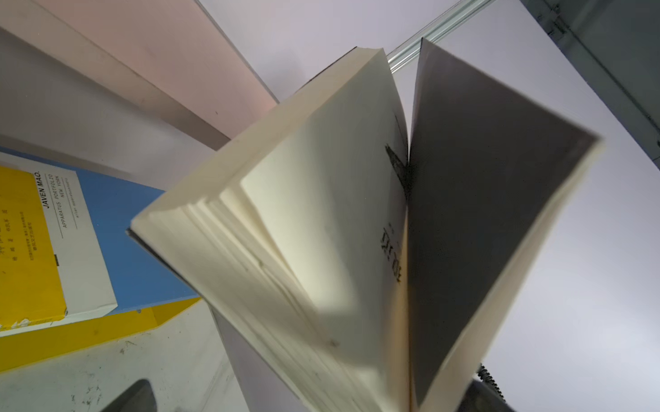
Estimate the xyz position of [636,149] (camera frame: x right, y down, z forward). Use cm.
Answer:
(57.5, -9.6, 62.0)

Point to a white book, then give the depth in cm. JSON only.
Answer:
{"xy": [83, 239], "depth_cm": 32.4}

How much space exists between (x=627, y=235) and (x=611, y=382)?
0.257 m

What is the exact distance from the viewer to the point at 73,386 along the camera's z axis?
15.01 inches

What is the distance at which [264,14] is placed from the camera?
47.9cm

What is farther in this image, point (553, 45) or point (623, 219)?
point (553, 45)

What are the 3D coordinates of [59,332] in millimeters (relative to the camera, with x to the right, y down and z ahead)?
(-378, 165, 390)

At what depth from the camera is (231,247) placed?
69mm

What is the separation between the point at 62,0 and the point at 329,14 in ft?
1.724

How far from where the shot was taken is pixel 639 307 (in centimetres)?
58.4

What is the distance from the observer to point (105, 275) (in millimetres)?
325

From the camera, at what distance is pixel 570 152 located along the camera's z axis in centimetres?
6.0

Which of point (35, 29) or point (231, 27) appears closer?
point (35, 29)

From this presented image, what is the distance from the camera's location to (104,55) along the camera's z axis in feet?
0.341

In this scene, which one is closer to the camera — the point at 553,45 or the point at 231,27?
the point at 231,27

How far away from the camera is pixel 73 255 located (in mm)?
303

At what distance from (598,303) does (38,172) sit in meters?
0.899
